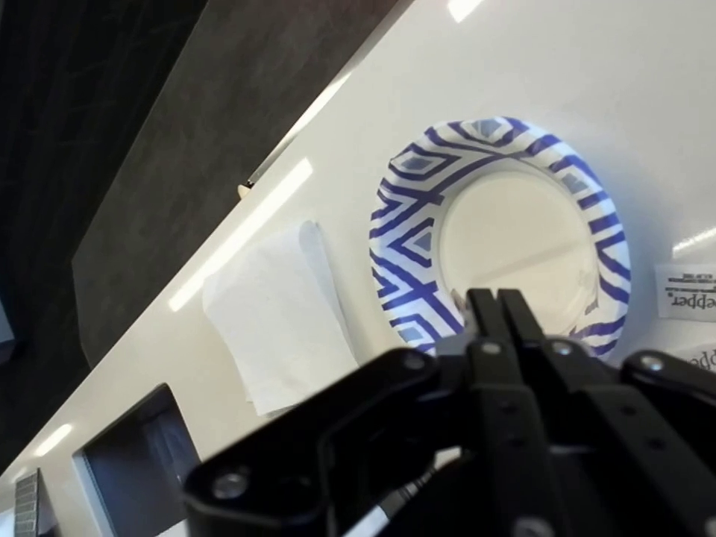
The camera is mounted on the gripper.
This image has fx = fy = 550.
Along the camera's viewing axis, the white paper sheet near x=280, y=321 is 45.5 cm out.
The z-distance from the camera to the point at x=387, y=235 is 31.9 cm.
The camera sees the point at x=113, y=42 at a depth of 235.3 cm.
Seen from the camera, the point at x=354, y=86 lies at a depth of 35.6 cm.
